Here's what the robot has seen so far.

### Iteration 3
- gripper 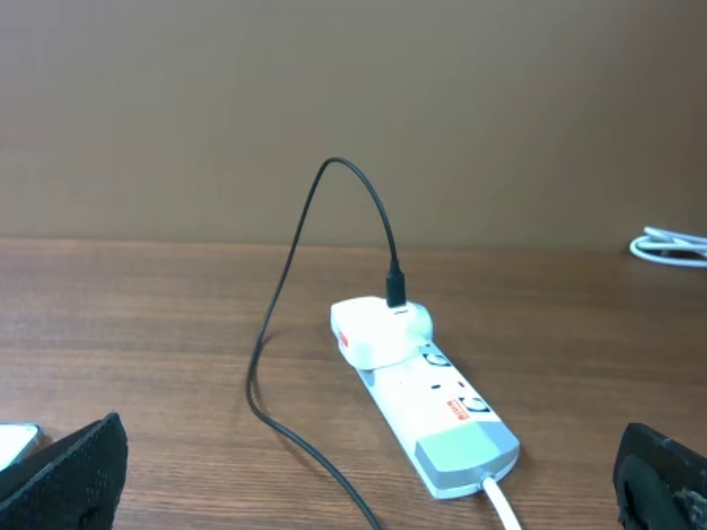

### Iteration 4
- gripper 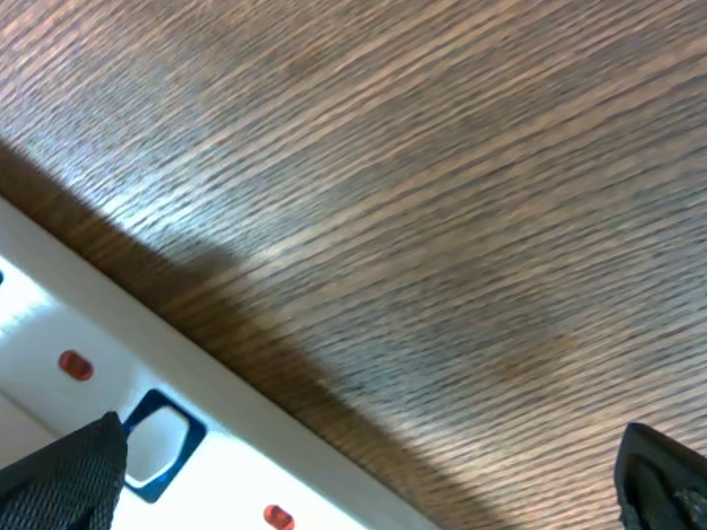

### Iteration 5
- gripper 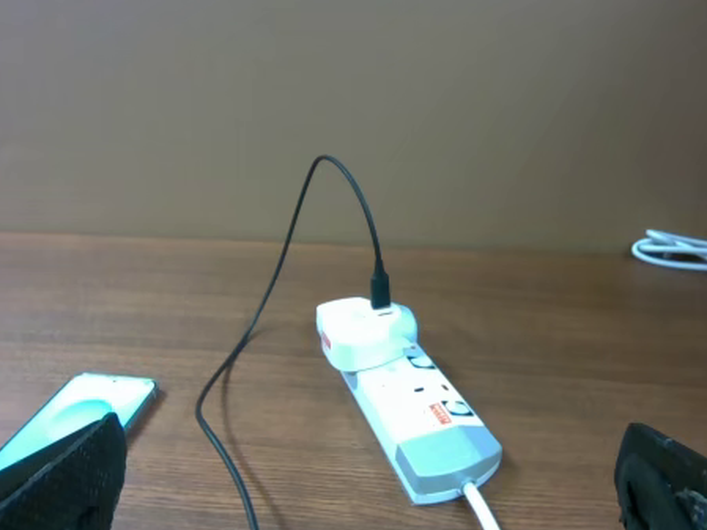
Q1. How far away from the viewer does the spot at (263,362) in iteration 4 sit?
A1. 0.125 metres.

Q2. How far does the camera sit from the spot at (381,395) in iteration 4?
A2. 0.122 metres.

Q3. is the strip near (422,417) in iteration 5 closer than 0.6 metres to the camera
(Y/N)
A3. Y.

